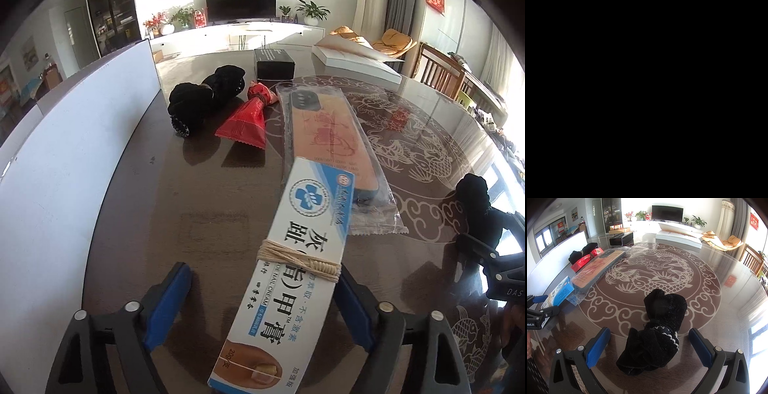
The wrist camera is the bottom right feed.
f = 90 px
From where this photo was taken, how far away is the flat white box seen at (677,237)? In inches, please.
12.3in
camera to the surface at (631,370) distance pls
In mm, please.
71mm
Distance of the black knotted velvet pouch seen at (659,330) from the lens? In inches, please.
3.3in
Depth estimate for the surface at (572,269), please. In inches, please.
7.4in
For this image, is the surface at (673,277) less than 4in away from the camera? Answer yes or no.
no
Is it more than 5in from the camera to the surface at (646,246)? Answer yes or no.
yes
